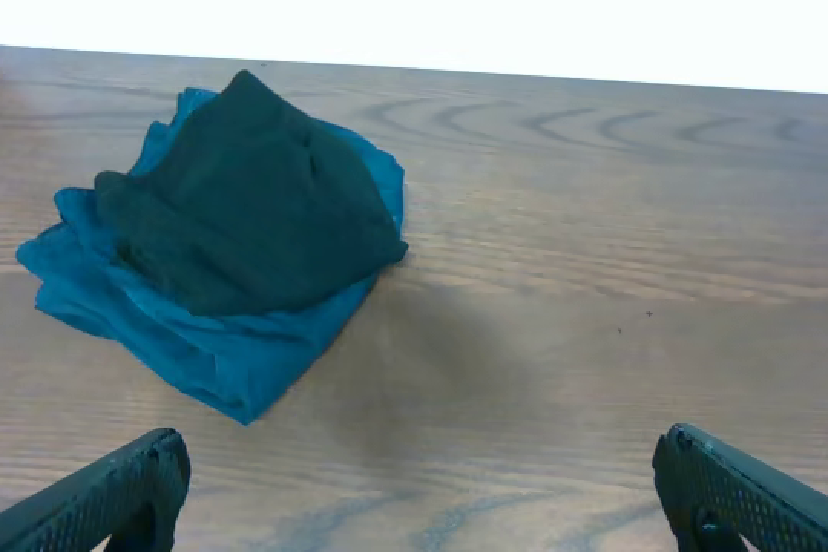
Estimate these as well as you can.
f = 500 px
Should the dark blue garment at 230,359 be moved right or left so that it lands in the horizontal middle of the photo? right
Is the black garment at 255,229 narrow enough to fit between the fingers when they open to 40 centimeters? yes
To reach the black garment at 255,229 in this image, which way should the dark blue garment at 230,359 go vertically? up
